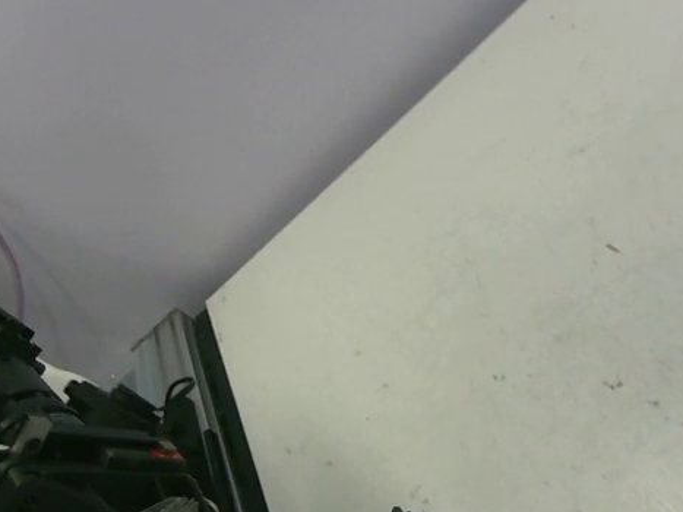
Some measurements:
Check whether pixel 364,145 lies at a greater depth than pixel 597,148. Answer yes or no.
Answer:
yes
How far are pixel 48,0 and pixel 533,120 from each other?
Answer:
It comes to 18.6 in.
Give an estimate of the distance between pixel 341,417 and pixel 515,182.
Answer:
Just about 9.7 in.
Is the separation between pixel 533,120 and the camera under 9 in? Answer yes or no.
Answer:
no
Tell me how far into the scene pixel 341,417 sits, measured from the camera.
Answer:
18.6 in.
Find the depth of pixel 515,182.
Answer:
About 19.8 in.
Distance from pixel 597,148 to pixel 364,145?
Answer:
Somewhere around 12.3 in.
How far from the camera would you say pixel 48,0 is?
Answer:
It's about 20.4 in away.
